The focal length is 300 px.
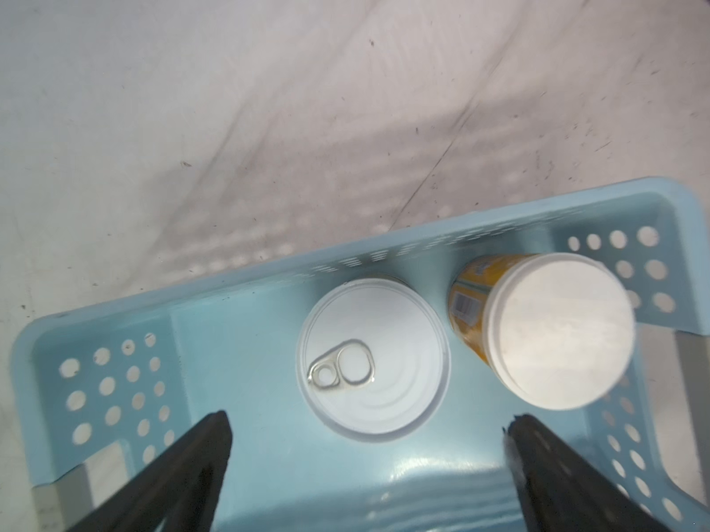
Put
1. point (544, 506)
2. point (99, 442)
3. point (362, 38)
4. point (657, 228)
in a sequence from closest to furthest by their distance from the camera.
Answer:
point (544, 506) < point (657, 228) < point (99, 442) < point (362, 38)

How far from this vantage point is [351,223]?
0.207 m

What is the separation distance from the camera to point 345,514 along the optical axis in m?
0.211

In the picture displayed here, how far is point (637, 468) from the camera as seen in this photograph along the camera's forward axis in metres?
0.160

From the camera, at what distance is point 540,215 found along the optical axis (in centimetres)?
12.5

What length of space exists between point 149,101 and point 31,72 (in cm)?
8.7

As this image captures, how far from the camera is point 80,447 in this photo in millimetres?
147

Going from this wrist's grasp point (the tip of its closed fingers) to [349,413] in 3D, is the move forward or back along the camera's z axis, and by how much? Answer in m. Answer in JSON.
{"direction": "forward", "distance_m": 0.053}

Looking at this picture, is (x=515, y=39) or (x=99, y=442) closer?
(x=99, y=442)

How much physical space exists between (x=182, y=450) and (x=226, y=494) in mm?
182

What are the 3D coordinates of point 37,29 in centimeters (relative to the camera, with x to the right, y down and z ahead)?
(-22.1, -15.6, 22.0)

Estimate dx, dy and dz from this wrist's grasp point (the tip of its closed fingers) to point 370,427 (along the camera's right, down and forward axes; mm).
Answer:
(2, 25, 52)

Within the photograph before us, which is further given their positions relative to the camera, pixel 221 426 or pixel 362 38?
pixel 362 38

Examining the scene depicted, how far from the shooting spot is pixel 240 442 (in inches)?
8.43

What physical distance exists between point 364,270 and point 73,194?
0.210 m

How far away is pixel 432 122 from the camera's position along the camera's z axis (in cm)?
20.2

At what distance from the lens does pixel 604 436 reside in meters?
0.182

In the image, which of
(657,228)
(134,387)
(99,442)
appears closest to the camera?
(657,228)

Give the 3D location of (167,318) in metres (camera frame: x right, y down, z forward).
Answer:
(-0.127, 0.033, 0.211)

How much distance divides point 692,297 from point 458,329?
4.01 inches

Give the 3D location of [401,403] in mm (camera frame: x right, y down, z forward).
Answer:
(23, 63, 146)

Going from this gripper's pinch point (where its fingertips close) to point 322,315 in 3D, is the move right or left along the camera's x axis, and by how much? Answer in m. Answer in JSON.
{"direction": "left", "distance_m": 0.021}

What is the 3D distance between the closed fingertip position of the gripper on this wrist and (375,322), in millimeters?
56

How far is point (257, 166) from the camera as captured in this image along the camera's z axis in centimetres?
21.1

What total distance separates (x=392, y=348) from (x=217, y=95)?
198 millimetres

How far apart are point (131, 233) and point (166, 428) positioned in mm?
125

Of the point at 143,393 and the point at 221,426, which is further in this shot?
the point at 143,393
